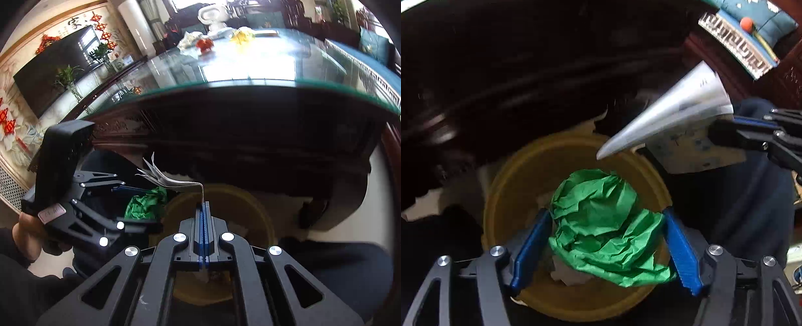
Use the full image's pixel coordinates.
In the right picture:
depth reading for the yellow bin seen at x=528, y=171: 29.9 cm
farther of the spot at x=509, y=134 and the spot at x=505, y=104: The spot at x=509, y=134
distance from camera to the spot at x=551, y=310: 20.5 cm
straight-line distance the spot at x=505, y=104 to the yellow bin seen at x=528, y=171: 12.1 cm
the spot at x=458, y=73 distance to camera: 14.1 cm
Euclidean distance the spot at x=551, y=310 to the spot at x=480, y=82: 28.3 cm
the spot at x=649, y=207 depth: 34.2 cm
